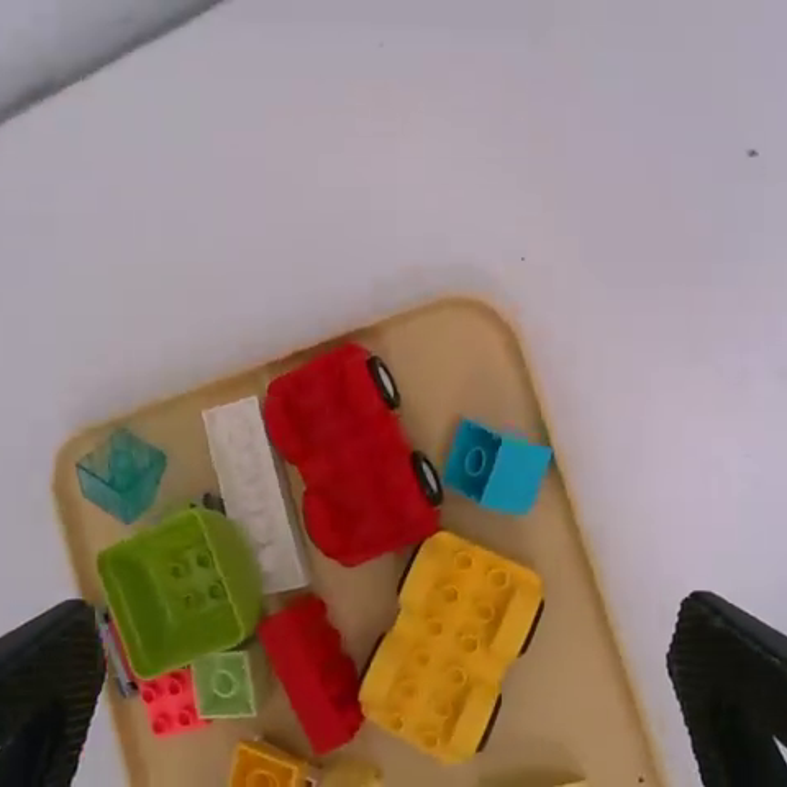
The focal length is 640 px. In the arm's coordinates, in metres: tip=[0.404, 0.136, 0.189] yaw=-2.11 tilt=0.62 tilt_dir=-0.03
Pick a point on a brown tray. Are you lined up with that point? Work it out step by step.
Brown tray: pixel (569, 722)
Spot straight below the gripper: (535, 508)
Gap right in the picture: about 0.012 m
Gap up in the picture: about -0.099 m
Picture right, in the arm's axes = (cos(yaw), sin(yaw)) = (cos(-2.11), sin(-2.11)) = (-0.513, -0.858)
Picture up, in the arm's axes = (-sin(yaw), cos(yaw)) = (0.858, -0.513)
Move = gap right * picture right + gap up * picture up = 0.012 * (-0.513, -0.858) + (-0.099) * (0.858, -0.513) = (-0.091, 0.040) m
Goal = tip + move = (0.404, 0.136) + (-0.091, 0.040) = (0.313, 0.176) m
Distance to move = sqrt((-0.091)^2 + 0.040^2) = 0.099 m
Lined up (within 0.02 m)? 0.099 >= 0.02, so no
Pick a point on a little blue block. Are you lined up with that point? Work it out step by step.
Little blue block: pixel (495, 468)
Spot straight below the gripper: (535, 508)
Gap right in the picture: about -0.014 m
Gap up in the picture: about 0.019 m
Picture right, in the arm's axes = (cos(yaw), sin(yaw)) = (cos(-2.11), sin(-2.11)) = (-0.513, -0.858)
Picture up, in the arm's axes = (-sin(yaw), cos(yaw)) = (0.858, -0.513)
Move = gap right * picture right + gap up * picture up = -0.014 * (-0.513, -0.858) + 0.019 * (0.858, -0.513) = (0.023, 0.002) m
Goal = tip + move = (0.404, 0.136) + (0.023, 0.002) = (0.427, 0.138) m
Distance to move = sqrt(0.023^2 + 0.002^2) = 0.023 m
Lined up (within 0.02 m)? 0.023 >= 0.02, so no
